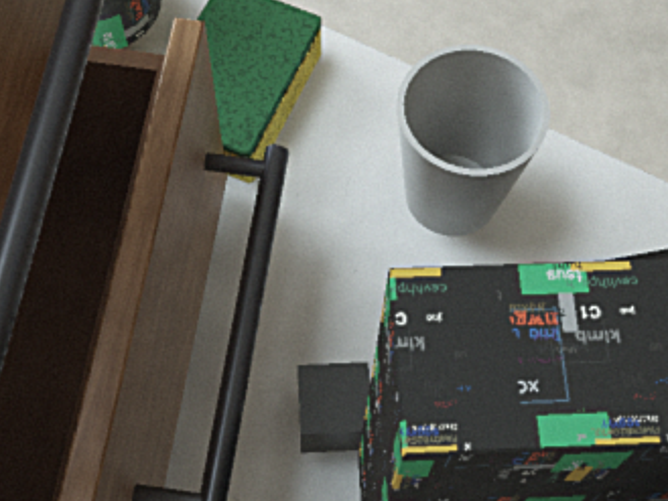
As for the box located at <646, 400> and the cube located at <331, 406>, the farther away is the cube.
Comparing how far the spot at pixel <57, 433> and the spot at pixel <43, 106> are from the camera, the nearer is the spot at pixel <43, 106>.
The spot at pixel <78, 126> lies at roughly 0.499 m from the camera.
The direct distance between the cube located at <331, 406> and the box located at <646, 400> works out to 0.206 m.
The range from the camera to the spot at pixel <130, 274> is 0.382 m.
The camera is separated from the spot at pixel <120, 43> by 0.582 m.
The distance of the spot at pixel <43, 106> from the spot at pixel <644, 185> is about 0.351 m.
The z-distance from the camera to the spot at pixel <644, 185> is 0.563 m.
